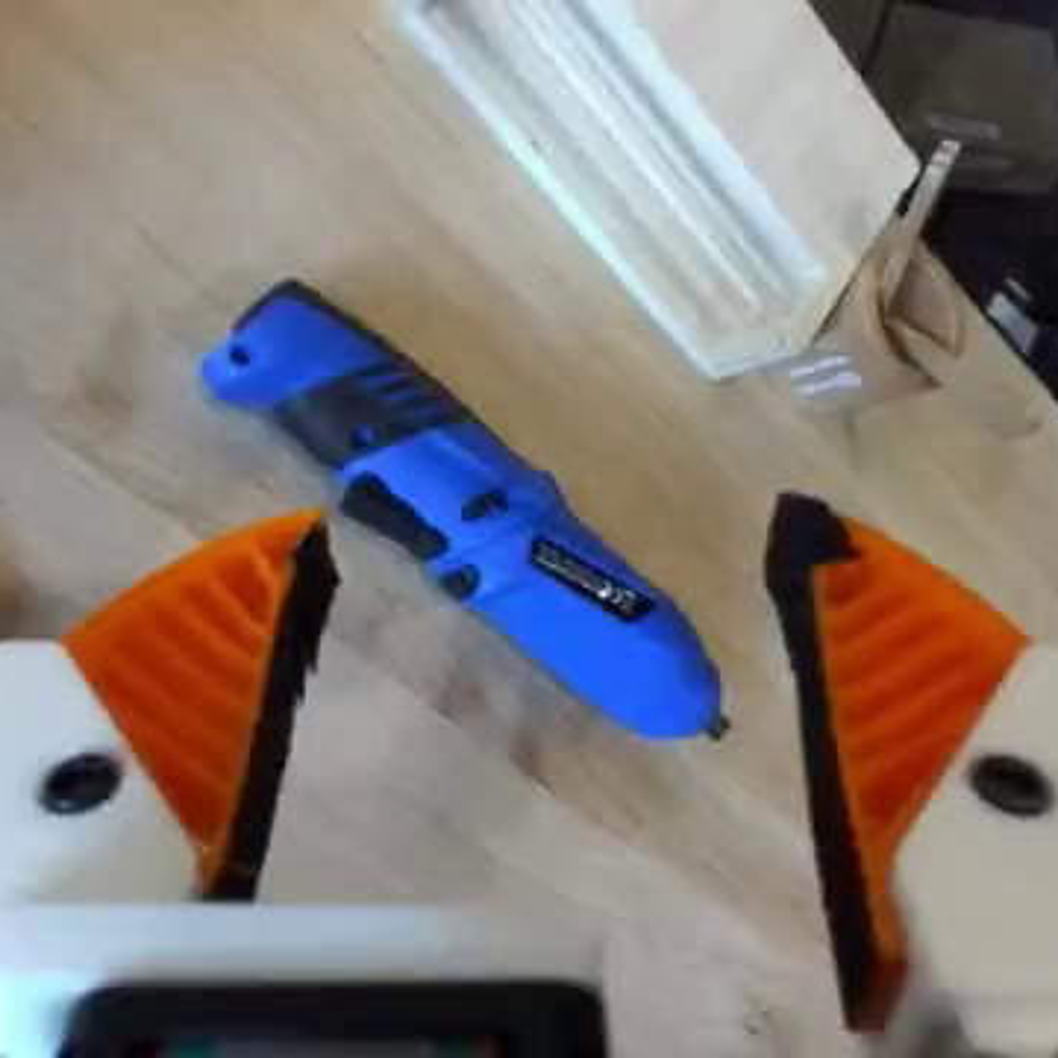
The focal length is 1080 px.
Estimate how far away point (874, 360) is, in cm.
43.8
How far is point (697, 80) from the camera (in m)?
0.409
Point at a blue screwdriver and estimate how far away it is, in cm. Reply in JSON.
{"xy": [456, 551], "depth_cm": 34.3}
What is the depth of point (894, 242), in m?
0.423
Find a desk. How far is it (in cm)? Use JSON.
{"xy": [13, 386], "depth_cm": 31.7}
